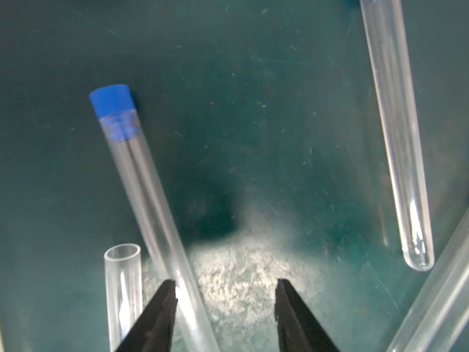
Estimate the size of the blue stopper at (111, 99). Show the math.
Real size ≈ 1.7 cm
Edges: (93, 105), (130, 95)
Size in the image = √((130 − 93)² + (105 − 95)²) = 38 px
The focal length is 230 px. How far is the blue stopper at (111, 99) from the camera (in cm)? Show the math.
Depth = focal length × real size ÷ size in the image = 230 × 1.7 ÷ 38 = 10.3 cm
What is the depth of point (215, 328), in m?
0.12
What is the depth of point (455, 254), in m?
0.14
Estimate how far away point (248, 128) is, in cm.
11.4
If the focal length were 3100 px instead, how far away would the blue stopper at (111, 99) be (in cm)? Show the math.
Depth = focal length × real size ÷ size in the image = 3100 × 1.7 ÷ 38 = 138.7 cm
